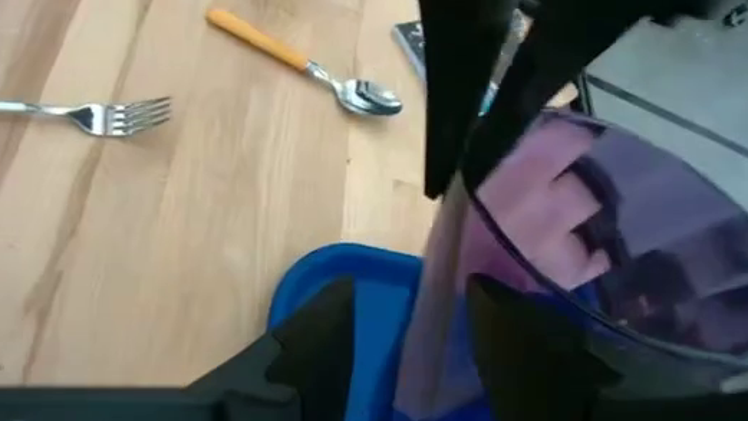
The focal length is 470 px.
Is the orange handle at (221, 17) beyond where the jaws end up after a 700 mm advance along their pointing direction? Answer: No.
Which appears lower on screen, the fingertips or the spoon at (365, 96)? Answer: The fingertips are lower in the image.
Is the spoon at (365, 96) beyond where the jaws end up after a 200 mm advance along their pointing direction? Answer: Yes.
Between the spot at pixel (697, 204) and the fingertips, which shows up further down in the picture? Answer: The fingertips are further down in the picture.
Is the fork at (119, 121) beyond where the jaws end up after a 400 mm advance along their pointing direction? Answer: No.
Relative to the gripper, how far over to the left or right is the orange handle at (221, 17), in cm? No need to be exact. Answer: Roughly 14 cm left.
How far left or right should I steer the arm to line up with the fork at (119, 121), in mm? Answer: That's 193 mm left.
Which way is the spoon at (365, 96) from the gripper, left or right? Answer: It's left for the spoon at (365, 96).
